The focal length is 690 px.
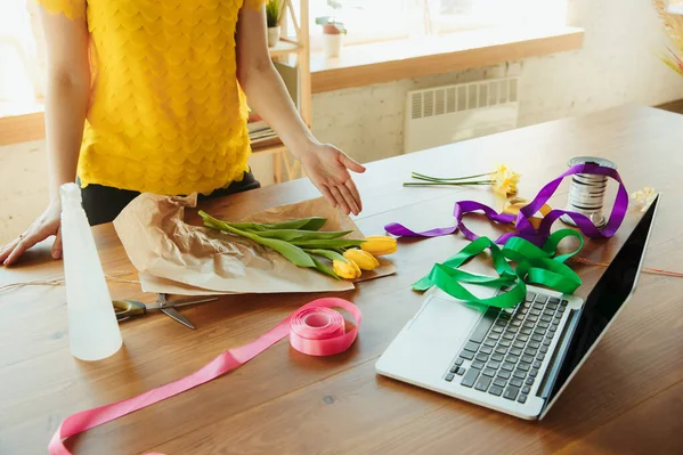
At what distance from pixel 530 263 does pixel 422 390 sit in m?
0.40

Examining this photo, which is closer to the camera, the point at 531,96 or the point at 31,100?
the point at 31,100

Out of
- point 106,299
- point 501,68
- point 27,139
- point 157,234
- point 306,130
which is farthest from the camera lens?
point 501,68

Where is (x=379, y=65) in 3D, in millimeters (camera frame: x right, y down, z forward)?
(162, -698, 2959)

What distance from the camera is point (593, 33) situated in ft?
12.5

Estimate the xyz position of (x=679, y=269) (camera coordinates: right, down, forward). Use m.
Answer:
(0.59, 0.07, 1.21)

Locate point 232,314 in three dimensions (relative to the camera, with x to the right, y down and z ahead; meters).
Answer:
(-0.17, 0.13, 1.07)

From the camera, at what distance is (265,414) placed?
0.86 m

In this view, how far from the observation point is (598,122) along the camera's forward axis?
1966 mm

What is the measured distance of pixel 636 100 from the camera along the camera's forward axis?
4237mm

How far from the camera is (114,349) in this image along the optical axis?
0.97 metres

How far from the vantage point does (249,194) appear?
1.49 meters

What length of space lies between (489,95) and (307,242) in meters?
2.47

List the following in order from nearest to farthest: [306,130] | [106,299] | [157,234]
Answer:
[106,299]
[157,234]
[306,130]

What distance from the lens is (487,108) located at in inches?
136

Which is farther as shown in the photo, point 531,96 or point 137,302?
point 531,96

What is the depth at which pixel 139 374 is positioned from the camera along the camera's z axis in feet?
3.04

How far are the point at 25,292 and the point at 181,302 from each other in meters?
0.27

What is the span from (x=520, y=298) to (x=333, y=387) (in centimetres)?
34

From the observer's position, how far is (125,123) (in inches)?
56.6

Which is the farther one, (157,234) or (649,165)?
(649,165)

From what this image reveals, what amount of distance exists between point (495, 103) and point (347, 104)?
2.83ft

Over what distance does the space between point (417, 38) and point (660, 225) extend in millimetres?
2304
